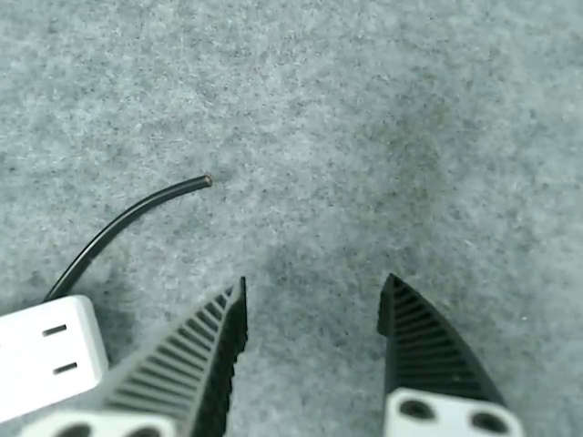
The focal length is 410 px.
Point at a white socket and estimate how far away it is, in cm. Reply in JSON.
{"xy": [41, 355], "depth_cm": 11.3}
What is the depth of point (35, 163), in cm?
14.2
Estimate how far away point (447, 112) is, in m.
0.15
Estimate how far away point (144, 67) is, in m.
0.15
